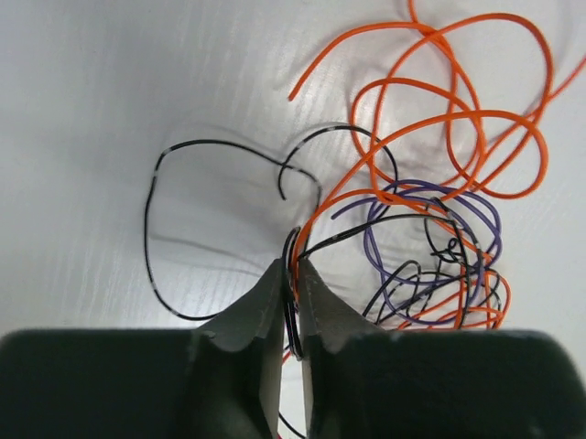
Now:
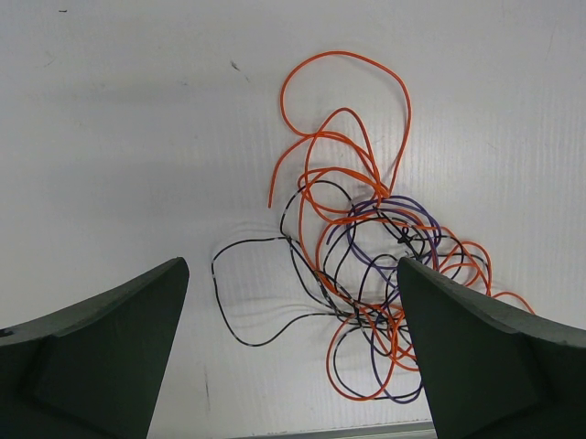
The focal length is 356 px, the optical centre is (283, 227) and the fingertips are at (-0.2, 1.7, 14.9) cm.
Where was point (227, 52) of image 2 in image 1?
out of view
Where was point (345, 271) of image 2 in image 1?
[334, 255]
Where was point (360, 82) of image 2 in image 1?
out of view
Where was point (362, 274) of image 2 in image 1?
[358, 272]
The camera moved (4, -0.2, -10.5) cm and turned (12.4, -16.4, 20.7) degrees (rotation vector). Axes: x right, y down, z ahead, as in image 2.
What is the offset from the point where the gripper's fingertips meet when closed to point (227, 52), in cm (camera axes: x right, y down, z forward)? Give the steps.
Same point in image 1: out of view, so can't triangulate
Depth ~ 22.0 cm
Right of the camera ~ -3.4 cm
Down from the camera ~ -11.0 cm
From the fingertips = (right, down, depth) - fingertips = (-3.4, -11.0, 22.0) - (-0.2, 1.7, 14.9) = (-3.2, -12.7, 7.1) cm
Between the fingers? no
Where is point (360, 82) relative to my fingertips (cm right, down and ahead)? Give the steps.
Same point in image 1: out of view, so can't triangulate
Depth ~ 22.4 cm
Right of the camera ~ 5.0 cm
Down from the camera ~ -9.3 cm
From the fingertips = (right, down, depth) - fingertips = (5.0, -9.3, 22.4) - (-0.2, 1.7, 14.9) = (5.2, -11.0, 7.5) cm
Between the fingers? no
